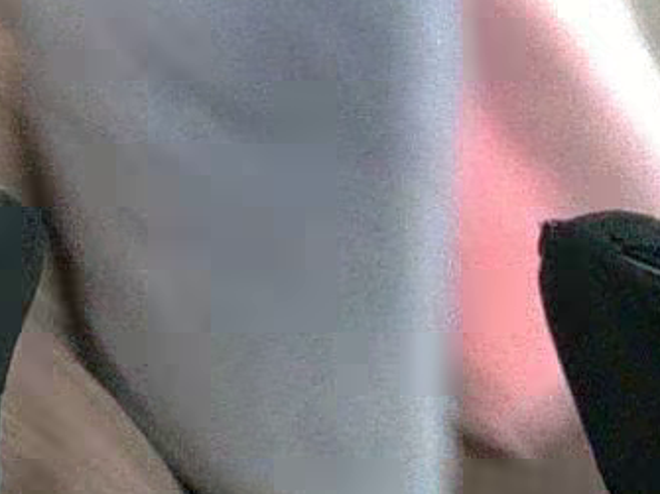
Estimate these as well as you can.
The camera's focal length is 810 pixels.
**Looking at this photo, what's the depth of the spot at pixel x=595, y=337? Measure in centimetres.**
9.4

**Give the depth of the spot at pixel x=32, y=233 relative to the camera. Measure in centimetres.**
9.9

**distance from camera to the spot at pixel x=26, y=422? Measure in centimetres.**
31.0

